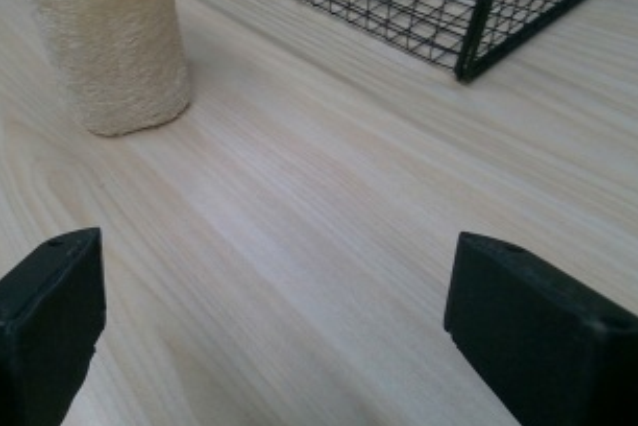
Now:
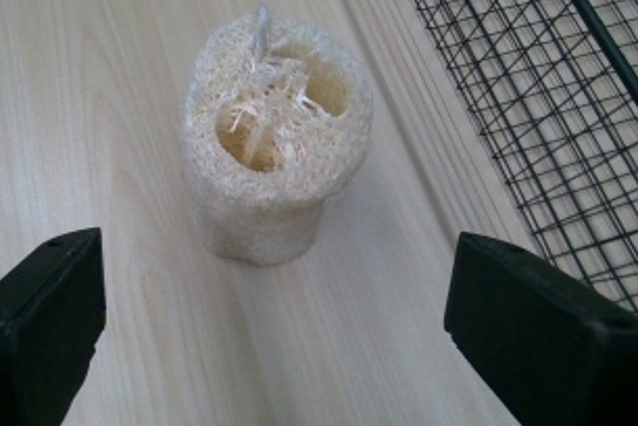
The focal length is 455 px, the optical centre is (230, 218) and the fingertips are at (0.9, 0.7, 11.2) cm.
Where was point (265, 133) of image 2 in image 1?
out of view
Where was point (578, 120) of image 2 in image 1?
out of view
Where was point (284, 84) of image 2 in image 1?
out of view
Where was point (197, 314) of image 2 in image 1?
[107, 183]
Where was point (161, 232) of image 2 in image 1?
[56, 144]
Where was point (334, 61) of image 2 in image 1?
out of view
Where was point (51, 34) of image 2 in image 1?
out of view
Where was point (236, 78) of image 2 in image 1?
out of view
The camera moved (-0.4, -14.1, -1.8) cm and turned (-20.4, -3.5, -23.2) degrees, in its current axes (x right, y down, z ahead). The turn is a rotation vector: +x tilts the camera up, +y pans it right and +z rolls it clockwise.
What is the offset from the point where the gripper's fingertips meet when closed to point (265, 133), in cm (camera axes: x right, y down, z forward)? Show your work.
Same point in image 1: out of view, so can't triangulate
Depth by eye ≈ 13.9 cm
Right of the camera = (x - centre x) * depth / focal length = (265 - 230) * 13.9 / 455 = 1.1 cm
Down from the camera = (y - centre y) * depth / focal length = (133 - 218) * 13.9 / 455 = -2.6 cm
Offset = (right, down, depth) - fingertips = (1.1, -2.6, 13.9) - (0.9, 0.7, 11.2) = (0.2, -3.3, 2.7) cm
Would closing now pinch that exact spot? no
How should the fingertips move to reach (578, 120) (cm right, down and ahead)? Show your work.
Same point in image 1: out of view, so can't triangulate
Depth by eye ≈ 22.6 cm
Right of the camera ≈ 17.5 cm
Down from the camera ≈ -5.0 cm
Offset = (right, down, depth) - fingertips = (17.5, -5.0, 22.6) - (0.9, 0.7, 11.2) = (16.6, -5.7, 11.4) cm
Would closing now pinch that exact spot? no
